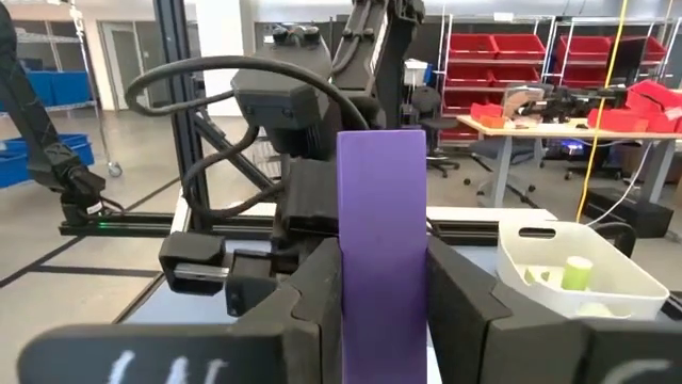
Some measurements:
Question: Work out how far the purple bar at (380, 240) is from the point at (304, 239).
Answer: 13.9 cm

Question: Work out how far the point at (214, 47) is from the point at (146, 43).
Answer: 83.4 cm

Question: Work out how far the point at (201, 316) is from the point at (628, 63).
Answer: 396.3 cm

Question: Work out how far the point at (443, 224) is from the point at (585, 234).
Answer: 22.8 cm

